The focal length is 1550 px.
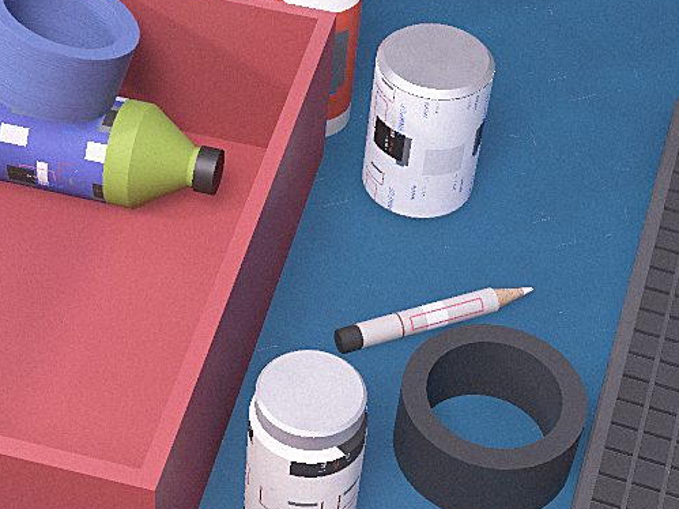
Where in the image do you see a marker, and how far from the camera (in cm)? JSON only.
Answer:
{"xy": [423, 319], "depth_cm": 94.4}

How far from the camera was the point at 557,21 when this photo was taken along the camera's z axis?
1.188 metres

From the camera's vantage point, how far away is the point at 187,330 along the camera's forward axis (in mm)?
938

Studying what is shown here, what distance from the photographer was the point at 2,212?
99.5cm

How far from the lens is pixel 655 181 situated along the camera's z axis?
105.3 cm

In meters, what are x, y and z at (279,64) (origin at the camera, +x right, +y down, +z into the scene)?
(-0.039, -0.123, 1.003)

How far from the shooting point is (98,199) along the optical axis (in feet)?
3.224

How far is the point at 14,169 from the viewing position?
38.42 inches

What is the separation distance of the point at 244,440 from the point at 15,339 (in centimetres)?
15.4

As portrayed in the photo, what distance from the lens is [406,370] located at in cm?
87.0

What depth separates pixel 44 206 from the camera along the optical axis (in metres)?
1.002

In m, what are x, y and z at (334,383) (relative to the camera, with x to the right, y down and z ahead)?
(-0.003, 0.065, 0.780)

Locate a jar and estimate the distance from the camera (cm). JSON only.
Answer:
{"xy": [305, 452], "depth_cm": 76.9}
